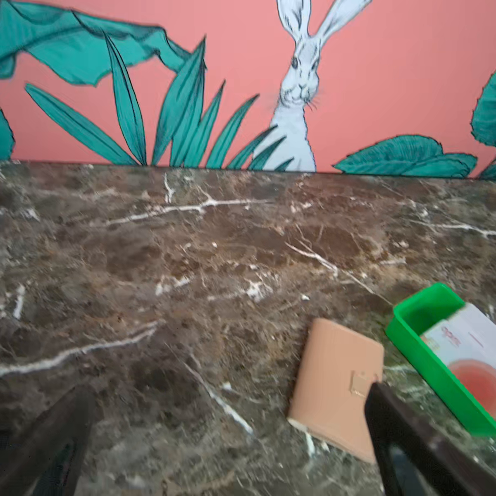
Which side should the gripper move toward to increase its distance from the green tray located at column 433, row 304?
left
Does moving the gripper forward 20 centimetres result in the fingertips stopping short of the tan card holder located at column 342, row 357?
nope
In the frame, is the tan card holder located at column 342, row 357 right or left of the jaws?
right
